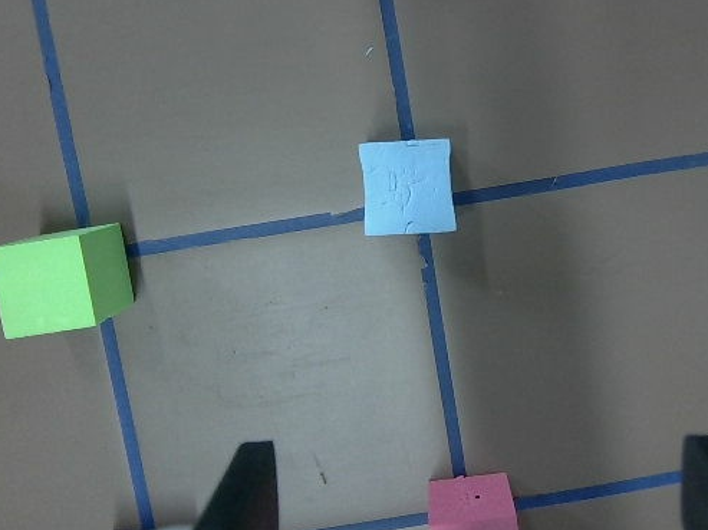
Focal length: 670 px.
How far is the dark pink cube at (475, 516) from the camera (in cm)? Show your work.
True span ~ 6.0 cm
Endpoints: (428, 520), (515, 513)
Span in the image = sqrt((515 - 428)**2 + (520 - 513)**2) = 87 px
Depth = focal length * true span / span in the image = 670 * 6.0 / 87 = 46.2 cm
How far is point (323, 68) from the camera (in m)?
0.472
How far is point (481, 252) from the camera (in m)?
0.487
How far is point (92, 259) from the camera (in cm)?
43.4
